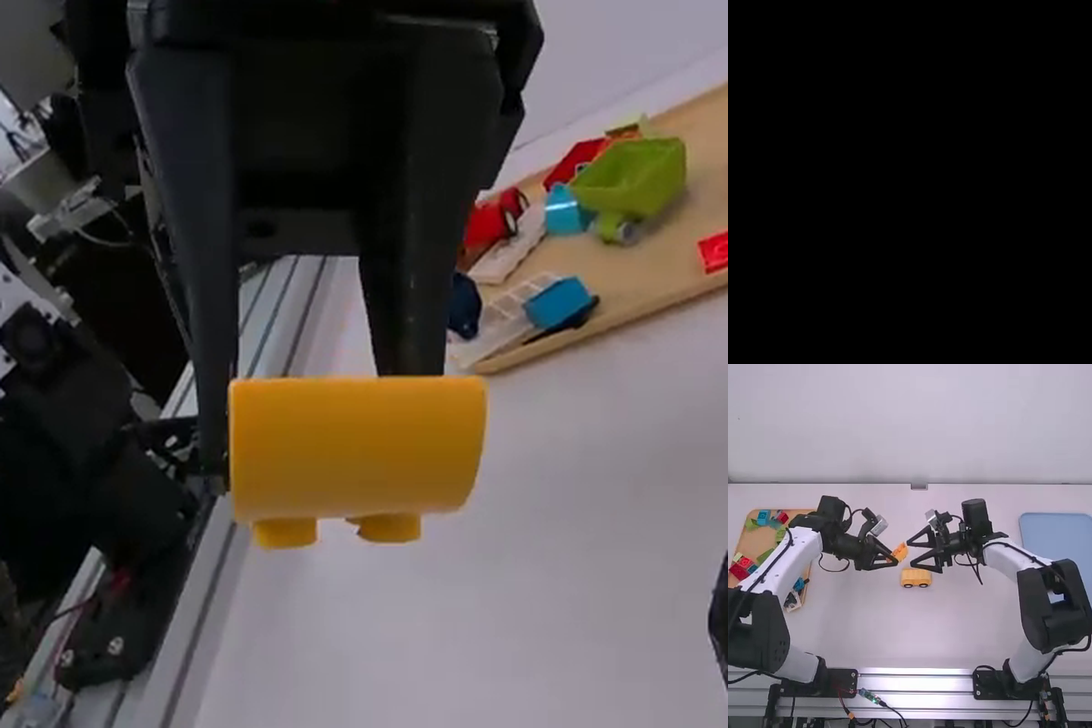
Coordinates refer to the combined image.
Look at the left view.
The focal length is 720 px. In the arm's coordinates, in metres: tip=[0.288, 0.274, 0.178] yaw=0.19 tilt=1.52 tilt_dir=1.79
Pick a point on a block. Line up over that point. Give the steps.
Block: pixel (356, 446)
Spot straight below the gripper: (365, 601)
Offset right in the image: about 0.010 m
Offset up in the image: about 0.004 m
Image right, in the arm's axes = (cos(yaw), sin(yaw)) = (cos(0.19), sin(0.19)) = (0.982, 0.189)
Image up, in the arm's axes = (-sin(yaw), cos(yaw)) = (-0.189, 0.982)
Move = offset right * image right + offset up * image up = 0.010 * (0.982, 0.189) + 0.004 * (-0.189, 0.982) = (0.009, 0.006) m
Target = tip + move = (0.288, 0.274) + (0.009, 0.006) = (0.297, 0.280) m
Distance to move = sqrt(0.009^2 + 0.006^2) = 0.011 m
Lined up to begin with (within 0.02 m)? 0.011 < 0.02, so yes
